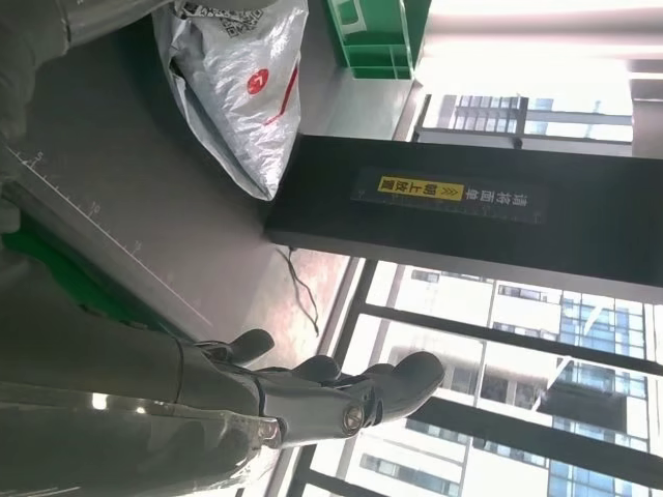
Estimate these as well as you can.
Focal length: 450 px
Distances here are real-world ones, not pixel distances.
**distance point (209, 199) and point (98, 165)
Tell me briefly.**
Just about 4.9 in.

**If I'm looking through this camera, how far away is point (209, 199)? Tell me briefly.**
That's 15.8 in.

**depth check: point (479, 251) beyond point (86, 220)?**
yes

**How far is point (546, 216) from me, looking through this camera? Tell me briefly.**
Roughly 17.7 in.

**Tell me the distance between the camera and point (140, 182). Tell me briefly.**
Estimated at 12.6 in.

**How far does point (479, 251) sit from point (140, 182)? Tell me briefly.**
About 12.6 in.

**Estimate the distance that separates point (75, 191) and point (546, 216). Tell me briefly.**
roughly 16.3 in

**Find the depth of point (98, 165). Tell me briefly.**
Approximately 11.2 in.

